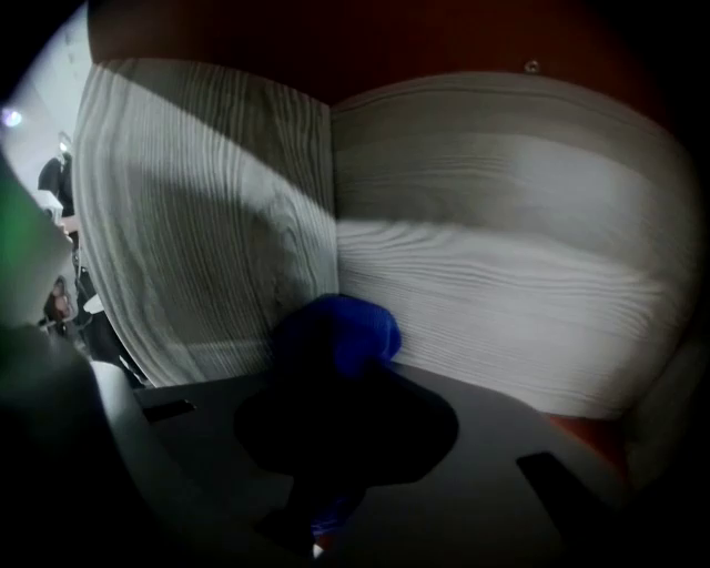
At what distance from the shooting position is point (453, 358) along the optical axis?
0.345 feet

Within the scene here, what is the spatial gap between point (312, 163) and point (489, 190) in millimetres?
106

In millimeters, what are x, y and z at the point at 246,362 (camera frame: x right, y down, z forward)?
(-73, 55, 96)

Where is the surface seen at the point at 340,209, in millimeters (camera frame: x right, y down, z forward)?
(-11, -54, 120)

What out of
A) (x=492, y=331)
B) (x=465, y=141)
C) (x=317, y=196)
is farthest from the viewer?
(x=317, y=196)

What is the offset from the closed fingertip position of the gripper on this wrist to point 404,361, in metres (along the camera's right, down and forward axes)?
(0.050, 0.015, 0.024)

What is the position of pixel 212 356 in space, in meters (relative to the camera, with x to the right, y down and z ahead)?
(-0.081, 0.043, 0.074)

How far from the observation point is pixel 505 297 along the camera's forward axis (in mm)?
75

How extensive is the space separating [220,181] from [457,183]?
0.118 m

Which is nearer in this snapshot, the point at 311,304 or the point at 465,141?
the point at 465,141

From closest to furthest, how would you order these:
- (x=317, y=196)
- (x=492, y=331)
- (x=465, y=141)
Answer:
1. (x=465, y=141)
2. (x=492, y=331)
3. (x=317, y=196)

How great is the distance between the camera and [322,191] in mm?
109

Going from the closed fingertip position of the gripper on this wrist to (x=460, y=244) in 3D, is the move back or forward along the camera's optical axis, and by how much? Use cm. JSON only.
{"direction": "back", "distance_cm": 2.5}

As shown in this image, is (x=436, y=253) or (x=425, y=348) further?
(x=425, y=348)

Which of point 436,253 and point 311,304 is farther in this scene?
point 311,304

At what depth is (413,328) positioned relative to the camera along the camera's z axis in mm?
117

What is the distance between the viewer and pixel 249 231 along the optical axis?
3.14 inches

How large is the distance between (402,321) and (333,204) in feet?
0.335

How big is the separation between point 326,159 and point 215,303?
11.7 centimetres

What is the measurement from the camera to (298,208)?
3.92 inches

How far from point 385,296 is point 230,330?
105mm

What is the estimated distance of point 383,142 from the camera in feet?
0.277

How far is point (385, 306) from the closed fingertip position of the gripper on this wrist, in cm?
4.9

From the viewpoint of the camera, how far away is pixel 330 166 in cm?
10.8

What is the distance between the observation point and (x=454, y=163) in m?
0.068

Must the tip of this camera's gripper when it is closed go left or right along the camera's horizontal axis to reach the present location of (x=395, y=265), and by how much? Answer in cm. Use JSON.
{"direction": "right", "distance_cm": 3.5}

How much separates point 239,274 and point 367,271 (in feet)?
0.279
